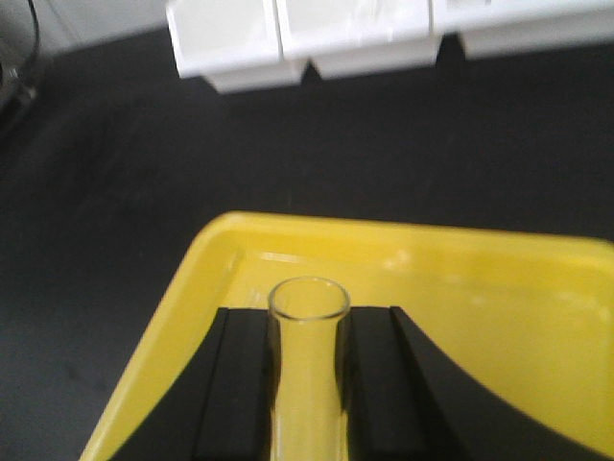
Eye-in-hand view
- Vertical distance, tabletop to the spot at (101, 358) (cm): 0
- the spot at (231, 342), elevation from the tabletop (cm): 22
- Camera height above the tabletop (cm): 29
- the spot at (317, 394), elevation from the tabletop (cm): 19
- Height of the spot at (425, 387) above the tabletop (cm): 21
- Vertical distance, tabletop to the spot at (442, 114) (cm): 0
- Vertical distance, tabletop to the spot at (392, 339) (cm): 20
